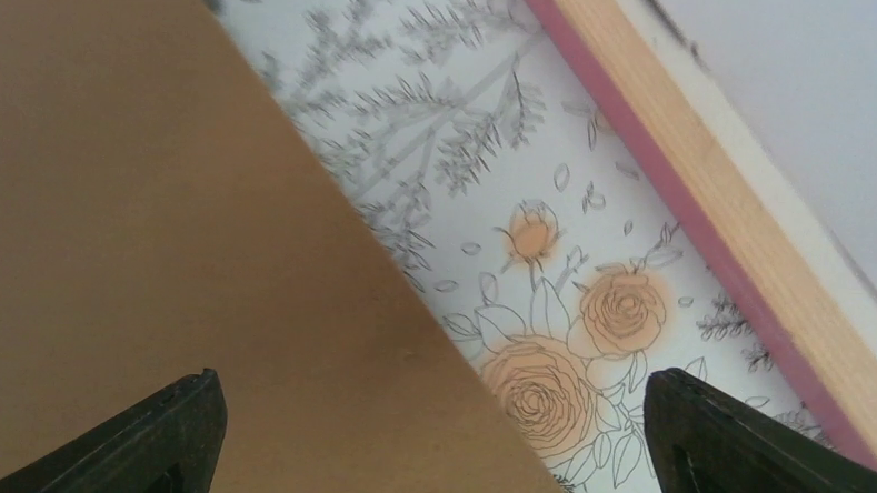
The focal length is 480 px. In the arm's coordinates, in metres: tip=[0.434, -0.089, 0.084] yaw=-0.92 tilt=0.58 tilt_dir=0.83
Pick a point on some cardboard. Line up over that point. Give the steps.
Cardboard: at (166, 253)
Going straight down, the gripper lands at: (455, 353)
Offset right in the picture ≈ -0.107 m
Offset up in the picture ≈ 0.035 m
Picture right, in the arm's axes = (cos(yaw), sin(yaw)) = (cos(-0.92), sin(-0.92)) = (0.606, -0.796)
Picture up, in the arm's axes = (-sin(yaw), cos(yaw)) = (0.796, 0.606)
Move = offset right · picture right + offset up · picture up = -0.107 · (0.606, -0.796) + 0.035 · (0.796, 0.606) = (-0.037, 0.106) m
Target = tip + move = (0.434, -0.089) + (-0.037, 0.106) = (0.397, 0.017) m
Distance to move = √((-0.037)² + 0.106²) = 0.112 m
Lined up before the move (within 0.02 m)? 0.112 ≥ 0.02, so no
